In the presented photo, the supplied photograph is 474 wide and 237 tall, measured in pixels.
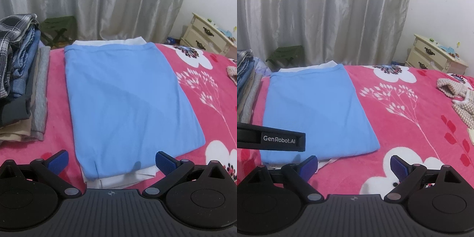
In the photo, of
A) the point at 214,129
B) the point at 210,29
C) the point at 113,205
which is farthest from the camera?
the point at 210,29

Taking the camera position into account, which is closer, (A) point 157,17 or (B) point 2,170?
(B) point 2,170

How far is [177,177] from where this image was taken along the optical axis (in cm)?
7.0

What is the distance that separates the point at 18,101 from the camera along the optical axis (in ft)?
0.43

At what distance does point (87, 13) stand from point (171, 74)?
106.6 centimetres

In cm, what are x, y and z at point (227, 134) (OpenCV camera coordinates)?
(31.5, 4.3, 29.9)

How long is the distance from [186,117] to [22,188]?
280mm

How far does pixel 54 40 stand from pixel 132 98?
3.840 feet

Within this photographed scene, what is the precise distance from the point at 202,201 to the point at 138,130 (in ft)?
0.58

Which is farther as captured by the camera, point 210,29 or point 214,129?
point 210,29

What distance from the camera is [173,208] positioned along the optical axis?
0.154 ft

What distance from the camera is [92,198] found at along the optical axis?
5.4cm

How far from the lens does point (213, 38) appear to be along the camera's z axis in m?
0.89

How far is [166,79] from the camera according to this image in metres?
0.28

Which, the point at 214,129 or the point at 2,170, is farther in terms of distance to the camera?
the point at 214,129

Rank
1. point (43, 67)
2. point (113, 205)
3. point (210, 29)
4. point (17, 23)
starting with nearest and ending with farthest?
1. point (113, 205)
2. point (17, 23)
3. point (43, 67)
4. point (210, 29)

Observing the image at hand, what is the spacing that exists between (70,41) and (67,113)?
3.979 feet

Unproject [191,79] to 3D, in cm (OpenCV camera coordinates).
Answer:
(22.2, -11.8, 36.1)

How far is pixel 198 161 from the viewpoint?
245mm

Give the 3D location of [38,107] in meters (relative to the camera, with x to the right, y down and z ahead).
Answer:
(-0.132, -0.019, 0.199)

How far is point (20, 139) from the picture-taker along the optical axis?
6.56 inches

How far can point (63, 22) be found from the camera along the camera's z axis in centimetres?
86.8

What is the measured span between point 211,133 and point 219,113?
9.7 cm
